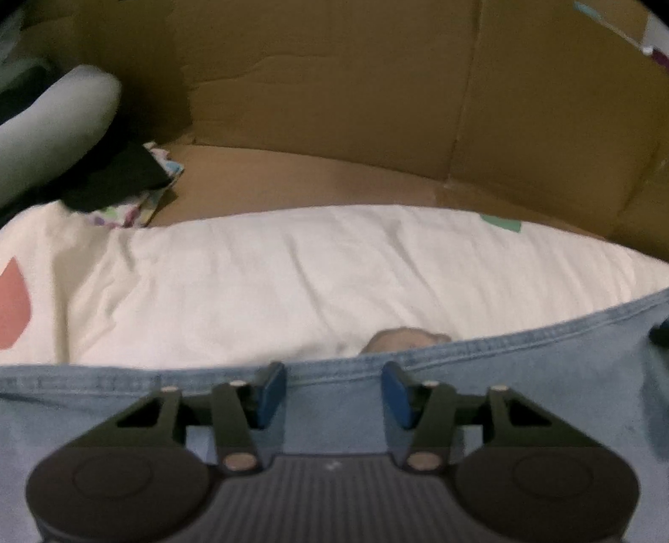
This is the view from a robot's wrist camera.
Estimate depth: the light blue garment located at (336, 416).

The depth is 134 mm.

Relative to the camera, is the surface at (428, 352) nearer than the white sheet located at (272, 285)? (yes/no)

yes

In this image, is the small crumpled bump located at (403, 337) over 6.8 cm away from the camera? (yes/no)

yes

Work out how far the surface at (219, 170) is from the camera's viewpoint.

294 mm from the camera.

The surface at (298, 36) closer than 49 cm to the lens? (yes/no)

yes

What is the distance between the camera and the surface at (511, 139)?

Its depth is about 260 mm.

